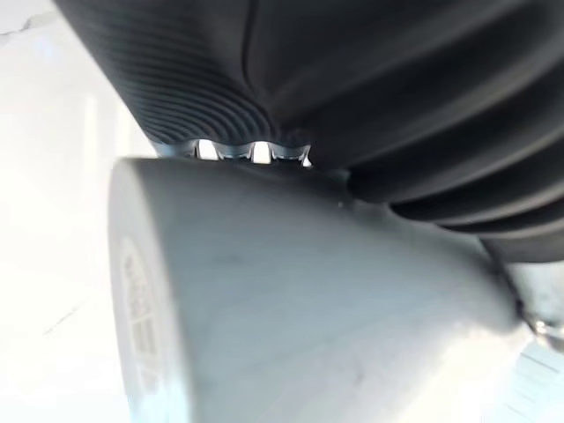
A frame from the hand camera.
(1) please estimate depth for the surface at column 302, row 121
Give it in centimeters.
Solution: Somewhere near 6.5 cm.
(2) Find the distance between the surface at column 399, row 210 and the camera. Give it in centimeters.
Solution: Around 7.1 cm.
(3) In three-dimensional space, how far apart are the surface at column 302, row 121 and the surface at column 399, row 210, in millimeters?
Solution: They're about 34 mm apart.
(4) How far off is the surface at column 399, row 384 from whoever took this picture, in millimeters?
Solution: About 77 mm.
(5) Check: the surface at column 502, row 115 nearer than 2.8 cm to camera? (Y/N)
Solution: N
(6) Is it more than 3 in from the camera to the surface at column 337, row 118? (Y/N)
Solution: N
